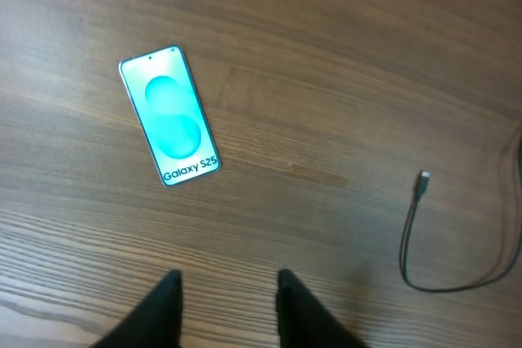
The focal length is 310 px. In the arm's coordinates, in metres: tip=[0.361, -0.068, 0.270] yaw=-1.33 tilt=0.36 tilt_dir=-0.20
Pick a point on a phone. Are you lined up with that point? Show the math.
Phone: at (156, 73)
Spot straight below the gripper: (194, 172)
Gap right in the image ≈ -0.041 m
Gap up in the image ≈ 0.110 m
Image right, in the arm's axes = (cos(yaw), sin(yaw)) = (cos(-1.33), sin(-1.33)) = (0.238, -0.971)
Image up, in the arm's axes = (-sin(yaw), cos(yaw)) = (0.971, 0.238)
Move = gap right · image right + gap up · image up = -0.041 · (0.238, -0.971) + 0.110 · (0.971, 0.238) = (0.097, 0.066) m
Goal = tip + move = (0.361, -0.068) + (0.097, 0.066) = (0.458, -0.002) m
Distance to move = √(0.097² + 0.066²) = 0.117 m
Lined up (within 0.02 m)? 0.117 ≥ 0.02, so no
